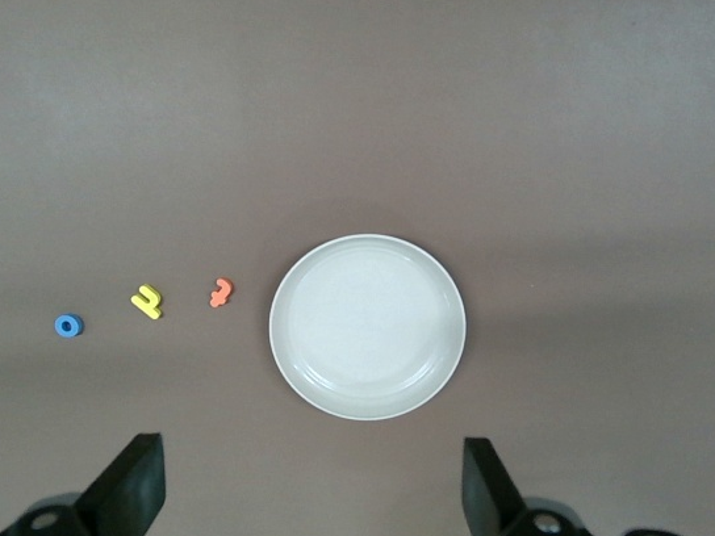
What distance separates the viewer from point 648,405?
55.8 cm

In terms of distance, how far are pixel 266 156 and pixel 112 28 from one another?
0.611ft

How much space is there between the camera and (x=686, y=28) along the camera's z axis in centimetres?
47.5

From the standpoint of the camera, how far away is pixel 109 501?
0.12m

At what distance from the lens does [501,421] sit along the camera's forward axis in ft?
1.85

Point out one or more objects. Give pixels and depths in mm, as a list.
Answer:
- beige plate (367, 326): 535 mm

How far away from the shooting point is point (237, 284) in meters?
0.53

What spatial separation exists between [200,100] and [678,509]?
689 mm

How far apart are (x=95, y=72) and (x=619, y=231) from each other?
1.777ft

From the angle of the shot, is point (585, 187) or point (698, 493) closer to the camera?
point (585, 187)

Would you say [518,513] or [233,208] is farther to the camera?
[233,208]

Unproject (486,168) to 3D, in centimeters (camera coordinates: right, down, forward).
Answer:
(12.8, -9.8, 50.3)

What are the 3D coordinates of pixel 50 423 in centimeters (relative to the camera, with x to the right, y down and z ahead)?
(-34.5, 17.5, 56.4)

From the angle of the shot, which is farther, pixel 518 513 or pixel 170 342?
pixel 170 342

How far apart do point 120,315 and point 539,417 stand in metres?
0.47

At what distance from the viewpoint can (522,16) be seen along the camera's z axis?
47.2 cm

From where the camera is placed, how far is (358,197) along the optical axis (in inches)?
20.04

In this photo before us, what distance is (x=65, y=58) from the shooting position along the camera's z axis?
479 mm
